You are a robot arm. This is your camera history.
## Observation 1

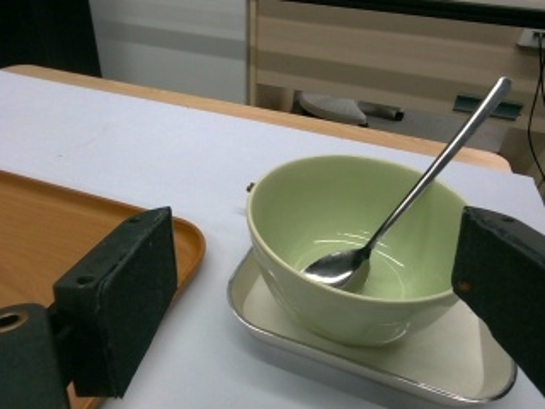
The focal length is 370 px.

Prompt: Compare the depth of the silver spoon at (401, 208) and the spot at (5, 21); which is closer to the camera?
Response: the silver spoon at (401, 208)

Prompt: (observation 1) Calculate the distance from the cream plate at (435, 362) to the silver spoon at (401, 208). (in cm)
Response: 8.4 centimetres

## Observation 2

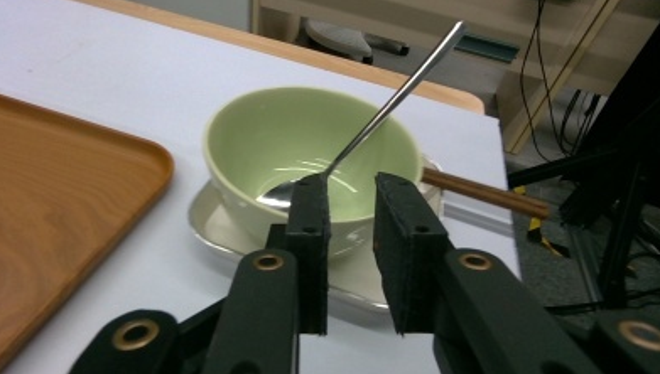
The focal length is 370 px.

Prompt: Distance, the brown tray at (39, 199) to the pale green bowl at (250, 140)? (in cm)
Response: 13.4 centimetres

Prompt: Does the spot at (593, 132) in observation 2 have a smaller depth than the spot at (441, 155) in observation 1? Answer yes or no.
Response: no

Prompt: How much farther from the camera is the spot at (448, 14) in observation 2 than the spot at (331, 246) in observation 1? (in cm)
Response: 100.9 centimetres

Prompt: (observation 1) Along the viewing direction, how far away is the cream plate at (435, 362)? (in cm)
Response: 19.1 centimetres

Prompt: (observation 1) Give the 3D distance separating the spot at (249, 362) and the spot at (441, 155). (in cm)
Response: 15.9 centimetres

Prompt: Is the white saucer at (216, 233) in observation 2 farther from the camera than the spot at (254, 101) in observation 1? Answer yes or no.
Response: no

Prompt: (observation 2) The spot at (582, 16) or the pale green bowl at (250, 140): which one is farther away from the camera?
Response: the spot at (582, 16)

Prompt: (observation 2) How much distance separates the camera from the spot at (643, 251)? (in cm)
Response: 120.3 centimetres

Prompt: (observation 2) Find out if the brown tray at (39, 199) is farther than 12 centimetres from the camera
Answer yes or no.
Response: yes

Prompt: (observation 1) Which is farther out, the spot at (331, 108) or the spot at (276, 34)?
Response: the spot at (331, 108)

